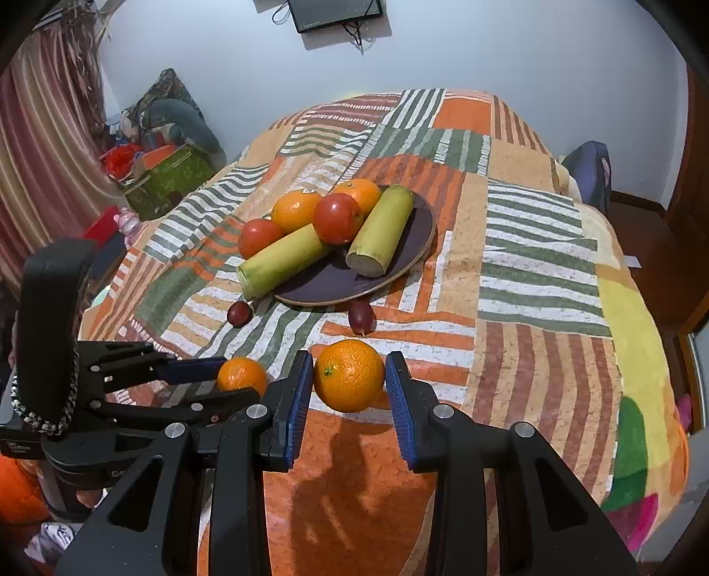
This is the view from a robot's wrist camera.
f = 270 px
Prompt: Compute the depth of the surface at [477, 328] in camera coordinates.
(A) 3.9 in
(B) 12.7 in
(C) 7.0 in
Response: C

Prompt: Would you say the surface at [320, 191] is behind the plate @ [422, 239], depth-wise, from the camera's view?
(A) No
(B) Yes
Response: B

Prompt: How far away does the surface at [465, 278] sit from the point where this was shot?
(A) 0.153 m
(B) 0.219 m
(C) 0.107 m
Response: B

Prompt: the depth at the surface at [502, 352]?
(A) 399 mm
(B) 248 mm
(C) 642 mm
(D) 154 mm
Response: D

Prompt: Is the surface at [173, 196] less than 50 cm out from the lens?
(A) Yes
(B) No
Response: B

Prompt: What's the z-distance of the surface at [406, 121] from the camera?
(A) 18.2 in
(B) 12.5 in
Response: A

